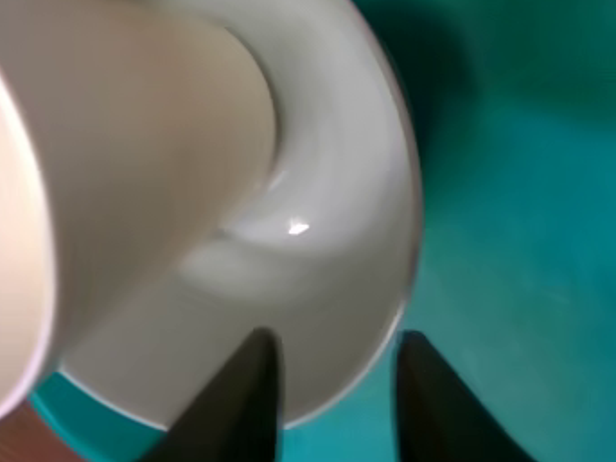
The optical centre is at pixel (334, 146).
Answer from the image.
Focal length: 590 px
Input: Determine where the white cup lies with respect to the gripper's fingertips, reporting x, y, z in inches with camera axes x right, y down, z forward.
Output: -1.5, -1.5, -0.8
